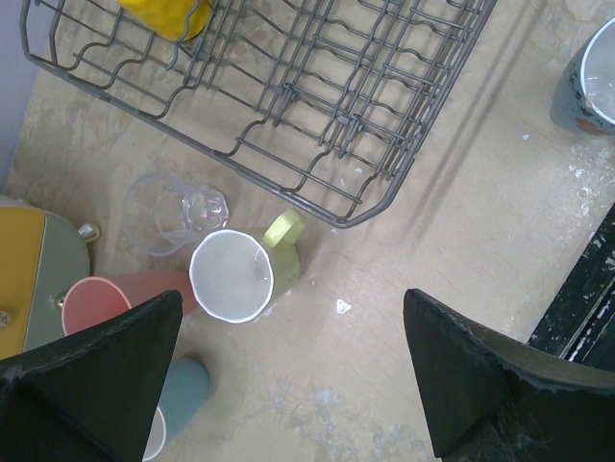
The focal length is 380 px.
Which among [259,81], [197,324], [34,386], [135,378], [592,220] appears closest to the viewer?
[34,386]

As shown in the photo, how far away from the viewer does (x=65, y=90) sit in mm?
507

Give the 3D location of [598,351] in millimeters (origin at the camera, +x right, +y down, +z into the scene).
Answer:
(274, 112, 354)

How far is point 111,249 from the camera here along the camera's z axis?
19.74 inches

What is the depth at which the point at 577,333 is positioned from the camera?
1.187 ft

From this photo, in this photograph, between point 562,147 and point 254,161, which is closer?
point 562,147

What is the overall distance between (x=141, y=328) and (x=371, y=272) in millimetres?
320

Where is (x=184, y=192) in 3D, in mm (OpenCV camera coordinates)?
(-159, -51, 465)

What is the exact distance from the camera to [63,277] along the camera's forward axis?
0.45 m

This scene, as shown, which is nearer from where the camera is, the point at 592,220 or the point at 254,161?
the point at 592,220

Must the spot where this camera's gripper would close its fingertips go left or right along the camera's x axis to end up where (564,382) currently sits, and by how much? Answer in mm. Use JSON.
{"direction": "right", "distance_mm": 47}

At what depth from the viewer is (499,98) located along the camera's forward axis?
0.36m

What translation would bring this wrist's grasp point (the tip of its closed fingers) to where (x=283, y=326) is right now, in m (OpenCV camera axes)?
(-0.025, 0.084, 0.294)

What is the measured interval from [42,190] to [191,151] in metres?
0.25

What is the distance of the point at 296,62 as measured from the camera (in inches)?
16.28

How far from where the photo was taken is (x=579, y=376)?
6.2 centimetres

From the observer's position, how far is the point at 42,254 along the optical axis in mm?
416

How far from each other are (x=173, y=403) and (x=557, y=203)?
437 millimetres

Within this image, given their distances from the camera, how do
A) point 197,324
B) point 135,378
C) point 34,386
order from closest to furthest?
point 34,386 → point 135,378 → point 197,324

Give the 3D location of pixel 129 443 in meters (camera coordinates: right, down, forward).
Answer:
(-0.052, 0.059, 0.104)

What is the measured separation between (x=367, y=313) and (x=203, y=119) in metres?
0.30

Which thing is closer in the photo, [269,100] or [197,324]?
[269,100]

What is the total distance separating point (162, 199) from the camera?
47.4 centimetres

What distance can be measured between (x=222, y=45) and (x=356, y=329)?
363 millimetres

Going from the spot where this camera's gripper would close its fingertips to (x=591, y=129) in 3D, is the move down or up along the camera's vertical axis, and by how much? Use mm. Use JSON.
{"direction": "up", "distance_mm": 106}

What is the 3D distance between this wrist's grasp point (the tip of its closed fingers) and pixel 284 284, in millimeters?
208

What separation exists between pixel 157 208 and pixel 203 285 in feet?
0.60
